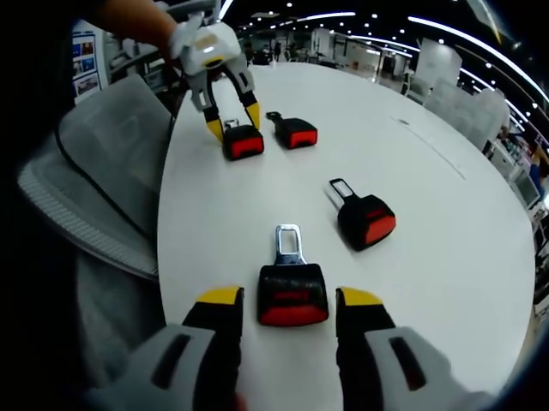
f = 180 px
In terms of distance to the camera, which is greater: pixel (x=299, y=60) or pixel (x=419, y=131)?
Pixel (x=299, y=60).
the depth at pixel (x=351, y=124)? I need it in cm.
34cm.
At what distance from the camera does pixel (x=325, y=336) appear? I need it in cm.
11cm.
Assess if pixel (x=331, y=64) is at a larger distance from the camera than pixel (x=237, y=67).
Yes.
